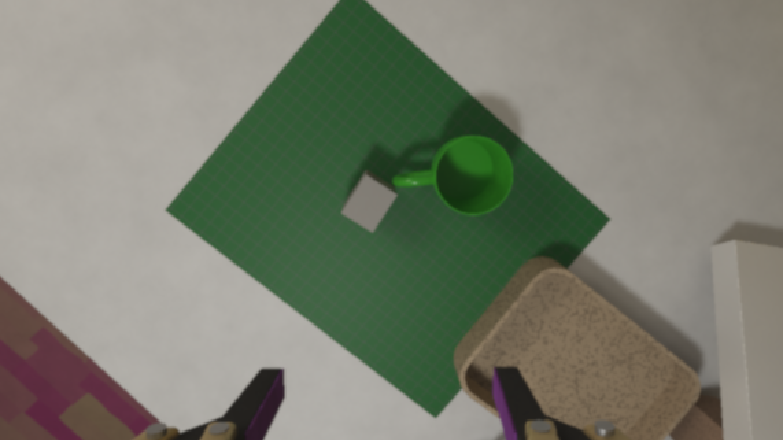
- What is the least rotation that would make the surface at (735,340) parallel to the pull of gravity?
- about 0°
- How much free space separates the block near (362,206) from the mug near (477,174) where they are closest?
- about 5mm
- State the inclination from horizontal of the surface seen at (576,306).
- about 0°
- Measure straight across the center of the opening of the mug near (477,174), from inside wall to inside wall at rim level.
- about 71mm
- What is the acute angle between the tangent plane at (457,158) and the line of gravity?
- about 90°
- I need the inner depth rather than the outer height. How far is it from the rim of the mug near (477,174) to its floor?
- about 59mm
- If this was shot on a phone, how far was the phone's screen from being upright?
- about 79°
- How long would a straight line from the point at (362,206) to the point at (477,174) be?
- about 128mm
